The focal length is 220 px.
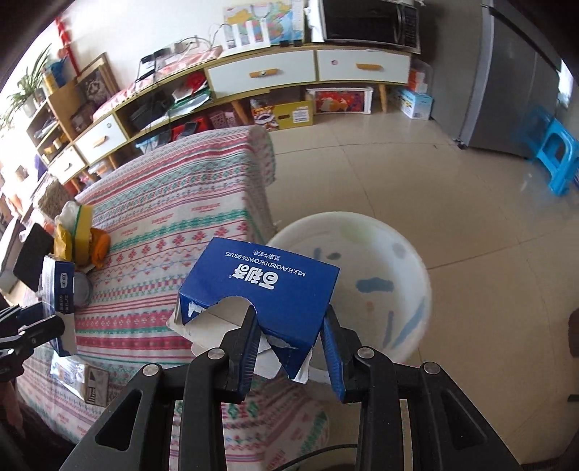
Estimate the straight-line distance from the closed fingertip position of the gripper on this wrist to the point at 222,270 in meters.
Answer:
0.050

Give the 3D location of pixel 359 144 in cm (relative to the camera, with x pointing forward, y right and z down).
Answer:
(82.7, 29.0, -46.6)

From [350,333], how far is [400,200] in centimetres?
68.6

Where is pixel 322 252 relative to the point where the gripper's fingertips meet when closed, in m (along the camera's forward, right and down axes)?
(0.184, 0.044, -0.040)

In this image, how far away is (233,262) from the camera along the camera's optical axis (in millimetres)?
133

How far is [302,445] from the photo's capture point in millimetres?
198

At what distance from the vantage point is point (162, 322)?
20.0 centimetres

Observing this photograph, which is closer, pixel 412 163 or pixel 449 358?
pixel 449 358

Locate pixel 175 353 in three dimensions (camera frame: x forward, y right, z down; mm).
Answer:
(183, -114, 97)

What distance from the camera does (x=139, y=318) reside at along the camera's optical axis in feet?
0.673

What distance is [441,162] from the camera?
2.420 ft

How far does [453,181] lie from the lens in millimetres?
675

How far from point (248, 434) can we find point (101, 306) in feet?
0.826

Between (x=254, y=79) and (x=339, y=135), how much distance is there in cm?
47.1

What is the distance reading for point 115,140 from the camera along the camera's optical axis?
82.0 centimetres

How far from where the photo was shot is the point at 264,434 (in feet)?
0.497

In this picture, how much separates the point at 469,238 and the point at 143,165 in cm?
92.5

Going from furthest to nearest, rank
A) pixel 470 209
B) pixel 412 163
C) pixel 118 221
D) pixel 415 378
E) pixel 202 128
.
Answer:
pixel 202 128, pixel 412 163, pixel 470 209, pixel 118 221, pixel 415 378

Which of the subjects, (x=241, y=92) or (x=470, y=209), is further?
(x=241, y=92)

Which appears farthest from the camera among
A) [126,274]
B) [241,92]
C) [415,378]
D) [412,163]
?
[241,92]

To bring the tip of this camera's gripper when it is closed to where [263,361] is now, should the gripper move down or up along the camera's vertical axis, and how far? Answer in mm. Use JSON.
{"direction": "down", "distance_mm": 22}

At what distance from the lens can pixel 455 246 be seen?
0.544 meters

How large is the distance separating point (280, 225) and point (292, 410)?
0.493 meters

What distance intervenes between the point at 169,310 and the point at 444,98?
1.373m

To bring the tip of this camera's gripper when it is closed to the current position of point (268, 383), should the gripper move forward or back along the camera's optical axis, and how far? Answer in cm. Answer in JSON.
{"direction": "forward", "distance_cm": 7.0}

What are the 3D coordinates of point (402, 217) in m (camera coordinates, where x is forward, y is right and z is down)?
(0.617, 0.342, -0.114)

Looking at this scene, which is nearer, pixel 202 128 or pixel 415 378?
pixel 415 378
